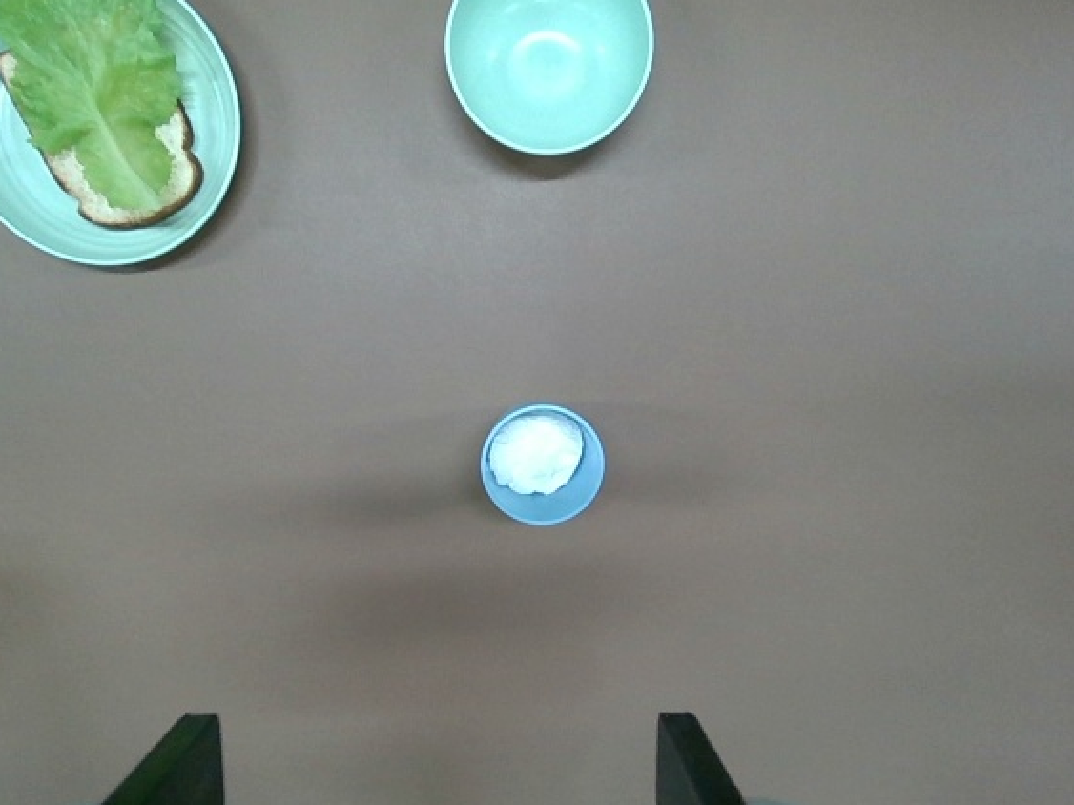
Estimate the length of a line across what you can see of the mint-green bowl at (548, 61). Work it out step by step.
Real span ≈ 13.1 cm
Edges: (449, 69), (649, 69)
Span in pixels = 649 - 449 = 200 px
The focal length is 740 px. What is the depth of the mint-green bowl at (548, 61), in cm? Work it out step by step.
Depth = focal length · real span / span in pixels = 740 · 13.1 / 200 = 48.5 cm
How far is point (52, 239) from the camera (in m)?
0.524
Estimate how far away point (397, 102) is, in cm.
52.6
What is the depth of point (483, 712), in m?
0.615
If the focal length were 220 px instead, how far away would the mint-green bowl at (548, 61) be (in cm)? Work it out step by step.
Depth = focal length · real span / span in pixels = 220 · 13.1 / 200 = 14.4 cm
